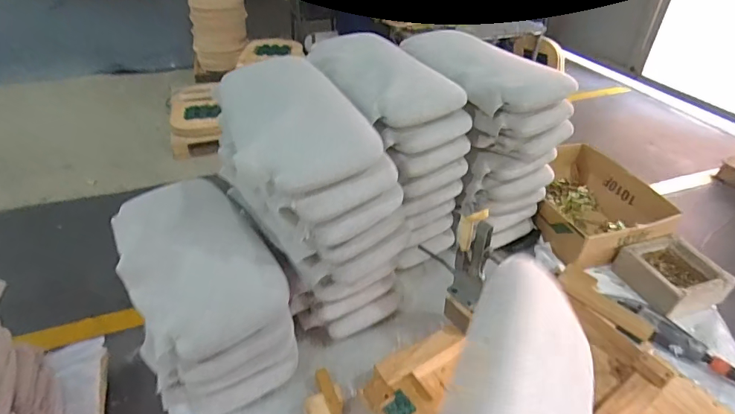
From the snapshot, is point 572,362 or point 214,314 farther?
point 214,314

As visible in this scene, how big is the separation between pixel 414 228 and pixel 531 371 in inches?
26.61

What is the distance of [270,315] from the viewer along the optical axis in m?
0.735

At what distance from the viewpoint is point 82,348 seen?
1596mm

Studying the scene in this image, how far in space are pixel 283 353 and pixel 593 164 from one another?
42.63 inches

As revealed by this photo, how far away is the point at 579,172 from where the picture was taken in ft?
4.479

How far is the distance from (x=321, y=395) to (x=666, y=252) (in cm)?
90.3

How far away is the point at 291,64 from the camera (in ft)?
2.876

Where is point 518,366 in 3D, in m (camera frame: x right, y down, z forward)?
(0.106, 0.112, 0.306)

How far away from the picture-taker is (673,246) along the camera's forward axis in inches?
41.80

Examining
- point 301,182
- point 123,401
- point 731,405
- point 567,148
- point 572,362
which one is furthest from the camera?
point 123,401

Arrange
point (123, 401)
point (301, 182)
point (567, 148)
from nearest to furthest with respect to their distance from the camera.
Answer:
point (301, 182) < point (567, 148) < point (123, 401)

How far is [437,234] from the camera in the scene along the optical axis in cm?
107.0

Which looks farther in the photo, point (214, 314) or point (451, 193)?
point (451, 193)

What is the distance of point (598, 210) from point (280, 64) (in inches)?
38.61

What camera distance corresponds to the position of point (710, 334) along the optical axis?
93.4 centimetres

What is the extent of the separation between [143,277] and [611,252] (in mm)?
1011

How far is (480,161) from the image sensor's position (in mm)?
976

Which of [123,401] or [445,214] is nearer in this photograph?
[445,214]

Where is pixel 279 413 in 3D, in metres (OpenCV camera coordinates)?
(-0.155, 0.363, 0.765)

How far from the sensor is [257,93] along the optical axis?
83.3 cm

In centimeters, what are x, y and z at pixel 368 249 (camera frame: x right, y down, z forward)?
(0.2, 7.7, 78.0)

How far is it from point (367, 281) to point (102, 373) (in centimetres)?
129.4
